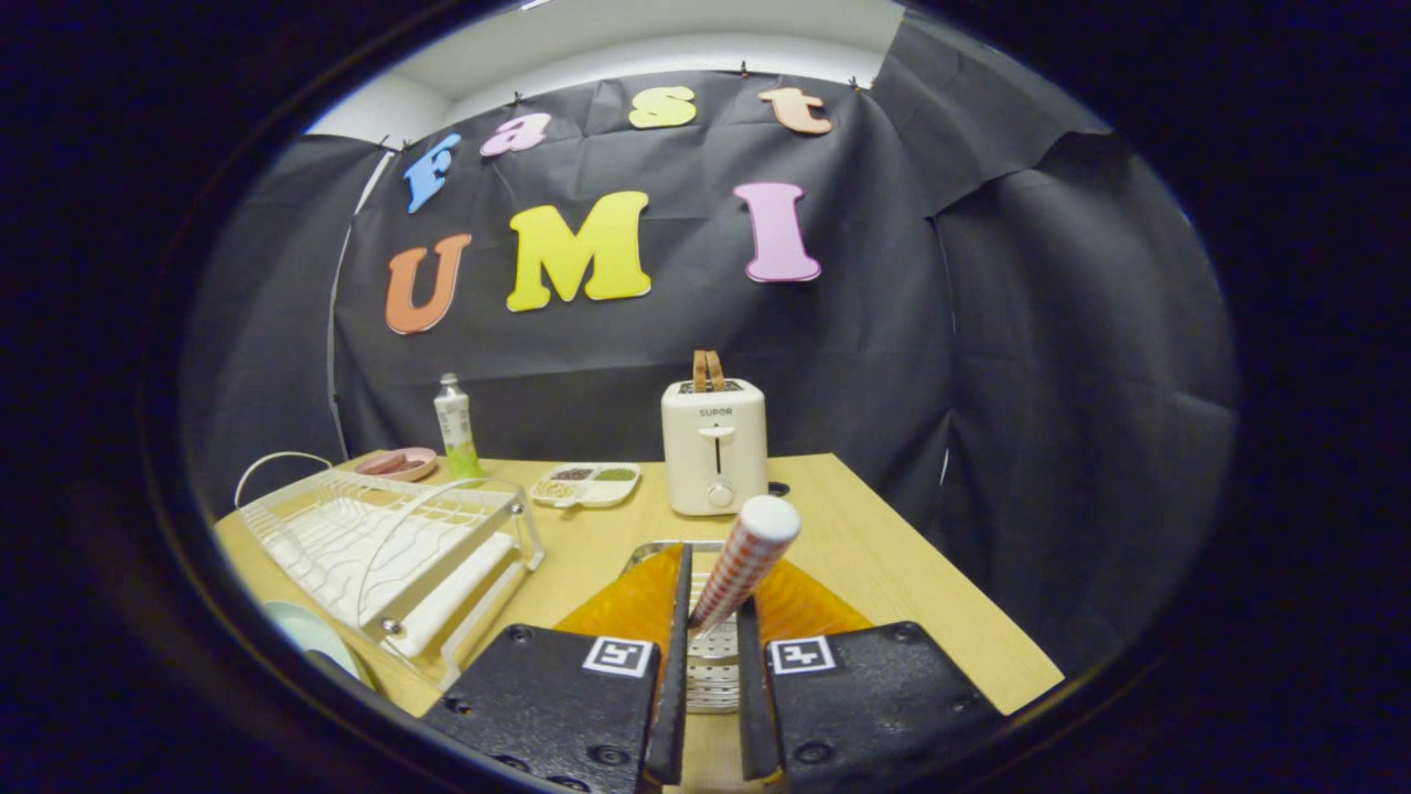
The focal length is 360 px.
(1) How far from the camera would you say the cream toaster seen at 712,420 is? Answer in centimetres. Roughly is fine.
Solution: 39
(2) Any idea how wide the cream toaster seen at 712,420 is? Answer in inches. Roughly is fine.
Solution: 4
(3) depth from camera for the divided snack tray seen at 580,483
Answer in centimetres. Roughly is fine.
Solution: 50
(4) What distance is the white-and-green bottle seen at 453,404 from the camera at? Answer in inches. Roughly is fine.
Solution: 18
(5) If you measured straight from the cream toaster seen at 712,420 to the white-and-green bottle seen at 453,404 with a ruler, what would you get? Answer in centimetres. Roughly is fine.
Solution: 43
